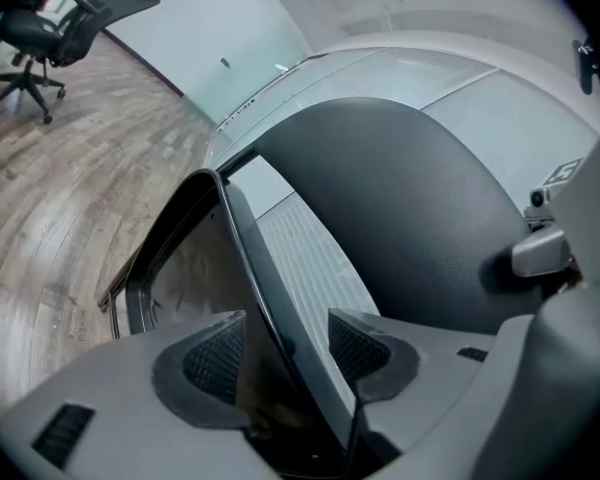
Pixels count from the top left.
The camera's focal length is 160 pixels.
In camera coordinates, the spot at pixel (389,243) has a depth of 123 millimetres.
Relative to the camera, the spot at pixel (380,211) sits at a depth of 131 millimetres.
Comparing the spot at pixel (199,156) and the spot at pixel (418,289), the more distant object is the spot at pixel (199,156).
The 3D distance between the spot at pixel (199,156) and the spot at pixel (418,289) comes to 2284 millimetres.
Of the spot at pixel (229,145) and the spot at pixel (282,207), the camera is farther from the spot at pixel (229,145).
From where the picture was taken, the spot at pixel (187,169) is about 1258 millimetres away.
